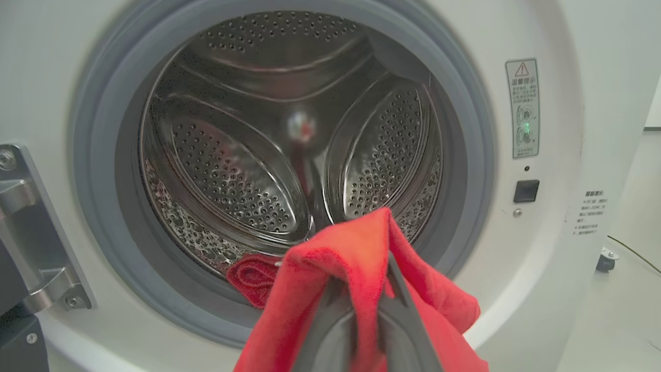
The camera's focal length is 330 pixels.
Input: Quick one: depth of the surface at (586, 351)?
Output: Depth: 617 mm.
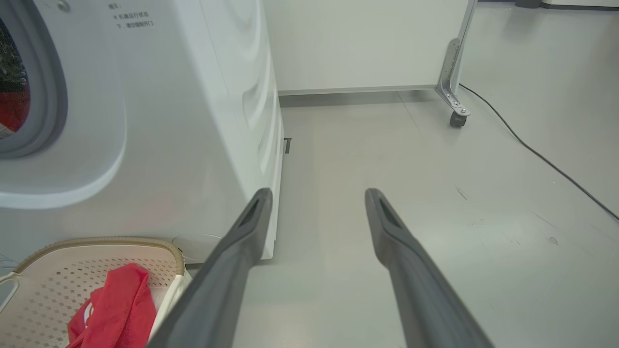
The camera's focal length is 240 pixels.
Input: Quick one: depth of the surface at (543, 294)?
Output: Depth: 382 mm.
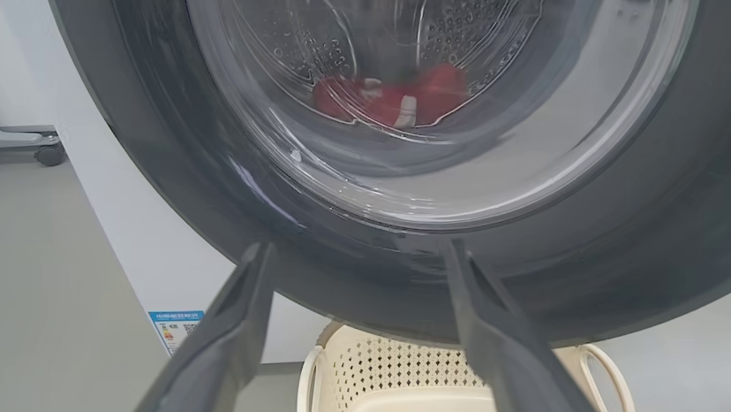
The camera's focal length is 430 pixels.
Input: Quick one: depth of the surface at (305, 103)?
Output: Depth: 389 mm.
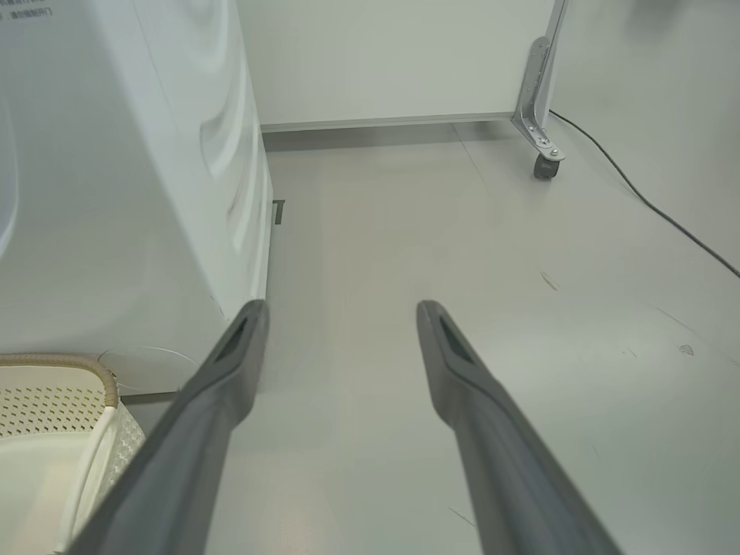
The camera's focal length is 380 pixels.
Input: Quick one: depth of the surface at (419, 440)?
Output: Depth: 427 mm.
